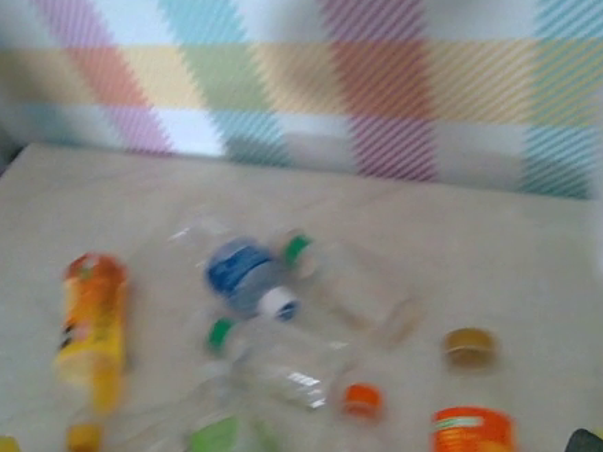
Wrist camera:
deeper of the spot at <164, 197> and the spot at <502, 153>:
The spot at <164, 197>.
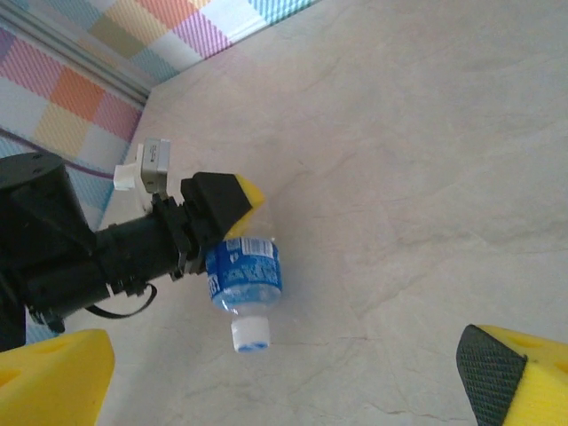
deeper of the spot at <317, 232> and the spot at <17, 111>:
The spot at <17, 111>.
